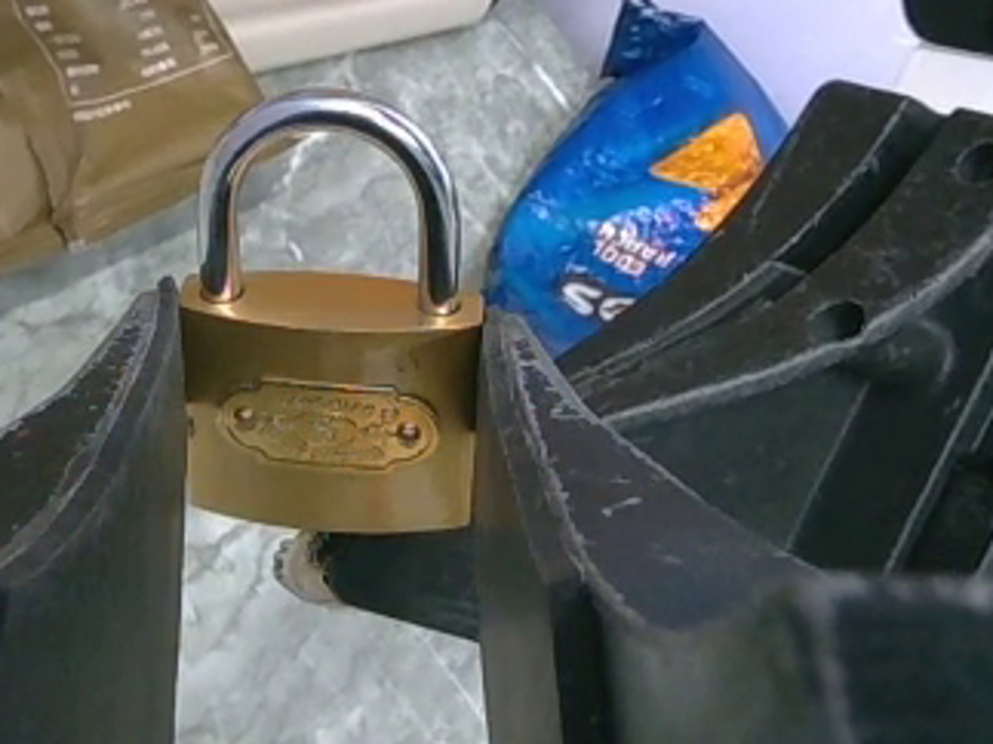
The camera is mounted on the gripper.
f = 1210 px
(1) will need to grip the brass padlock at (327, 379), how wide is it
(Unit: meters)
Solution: 0.035 meters
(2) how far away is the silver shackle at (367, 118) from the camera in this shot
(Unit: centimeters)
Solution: 13.4 centimeters
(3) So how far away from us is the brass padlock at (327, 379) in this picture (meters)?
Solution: 0.141 meters
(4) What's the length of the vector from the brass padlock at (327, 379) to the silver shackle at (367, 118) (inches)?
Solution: 1.2 inches
